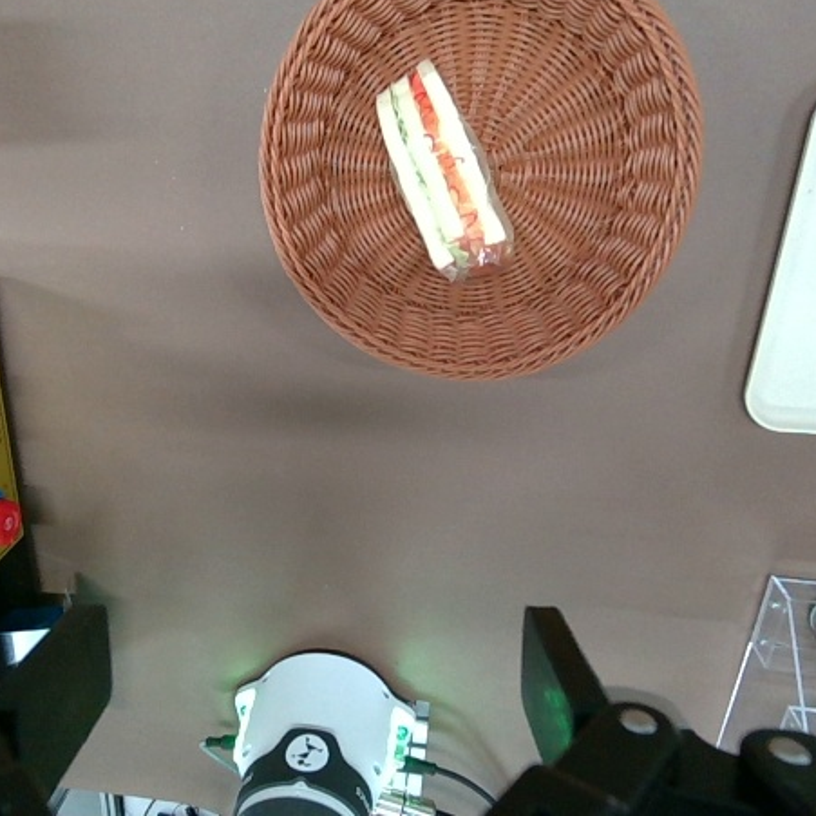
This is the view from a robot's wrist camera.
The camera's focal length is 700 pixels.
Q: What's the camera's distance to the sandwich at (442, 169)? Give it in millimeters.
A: 435 mm
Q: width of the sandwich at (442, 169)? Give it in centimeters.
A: 5.5 cm
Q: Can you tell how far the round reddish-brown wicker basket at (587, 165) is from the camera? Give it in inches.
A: 19.7 in
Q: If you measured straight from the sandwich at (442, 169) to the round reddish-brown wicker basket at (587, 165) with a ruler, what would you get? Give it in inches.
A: 5.1 in
